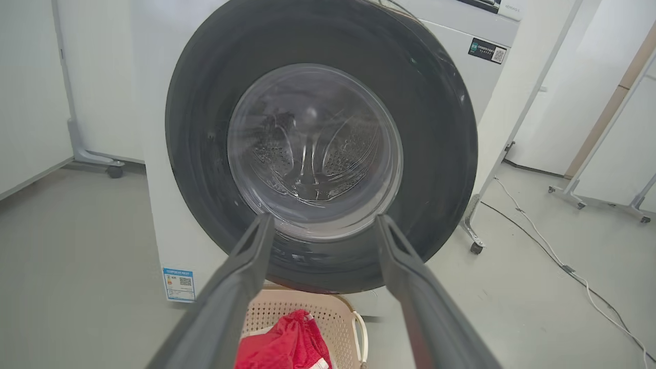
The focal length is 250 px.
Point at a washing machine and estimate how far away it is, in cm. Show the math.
Position in the image: (313, 99)
Edges: (145, 157), (476, 157)
Size in the image = 476 − 145 = 331 px
Physical size ≈ 52.5 cm
Distance from the camera = focal length × physical size ÷ size in the image = 250 × 52.5 ÷ 331 = 39.7 cm
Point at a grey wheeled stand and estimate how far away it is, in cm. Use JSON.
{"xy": [479, 246], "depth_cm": 110.6}
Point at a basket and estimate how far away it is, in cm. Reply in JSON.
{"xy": [277, 301], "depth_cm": 56.5}
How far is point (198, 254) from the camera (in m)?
0.537
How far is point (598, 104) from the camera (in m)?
2.628
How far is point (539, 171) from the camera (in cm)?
307.5
